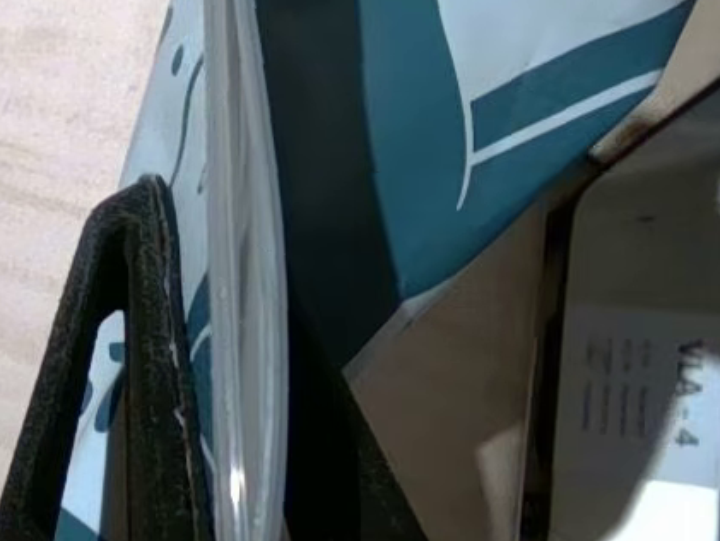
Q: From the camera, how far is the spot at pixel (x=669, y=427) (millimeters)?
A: In this image, the depth of the spot at pixel (x=669, y=427) is roughly 711 mm.
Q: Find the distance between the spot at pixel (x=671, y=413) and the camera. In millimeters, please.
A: Looking through the camera, the spot at pixel (x=671, y=413) is about 712 mm away.
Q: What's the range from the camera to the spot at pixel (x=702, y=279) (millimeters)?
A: Seen from the camera, the spot at pixel (x=702, y=279) lies at a depth of 733 mm.
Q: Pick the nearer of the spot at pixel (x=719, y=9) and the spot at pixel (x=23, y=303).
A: For the spot at pixel (x=719, y=9) versus the spot at pixel (x=23, y=303), closer to the camera is the spot at pixel (x=23, y=303).
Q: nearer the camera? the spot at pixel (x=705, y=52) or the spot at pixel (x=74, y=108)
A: Comparing how far the spot at pixel (x=705, y=52) and the spot at pixel (x=74, y=108) are from the camera, the nearer is the spot at pixel (x=74, y=108).
